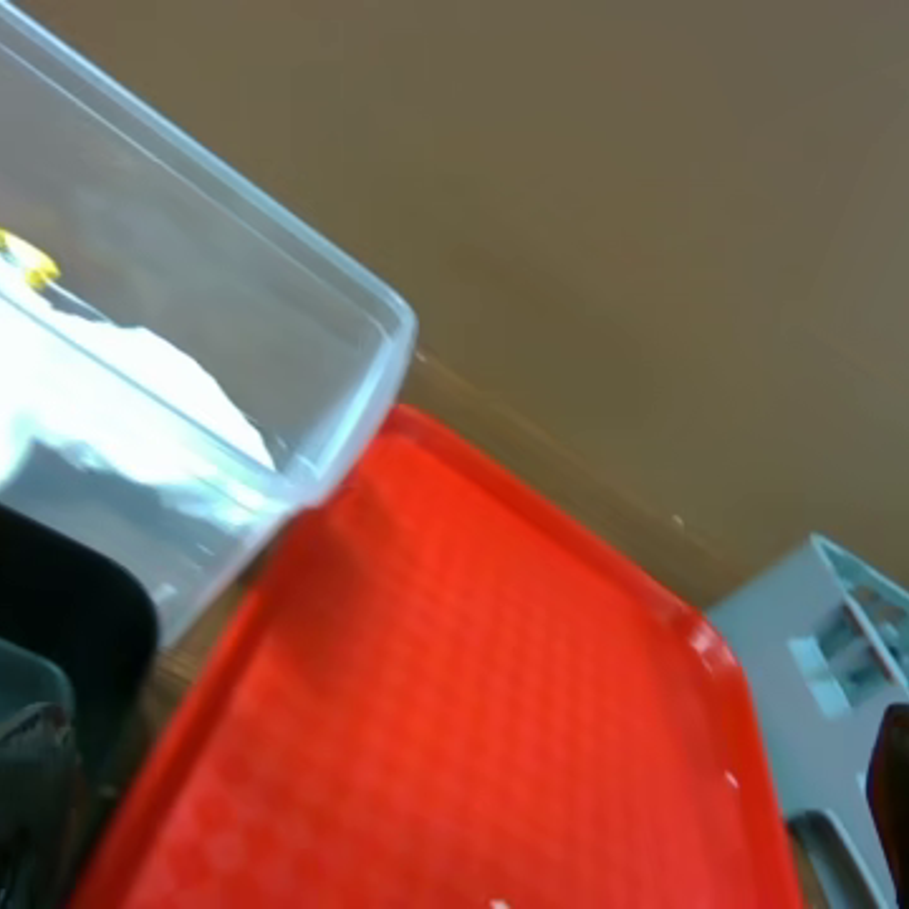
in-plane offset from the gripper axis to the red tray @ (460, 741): 0.8 cm to the left; 18.6 cm down
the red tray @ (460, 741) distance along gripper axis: 18.5 cm
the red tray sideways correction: 0.8 cm to the left
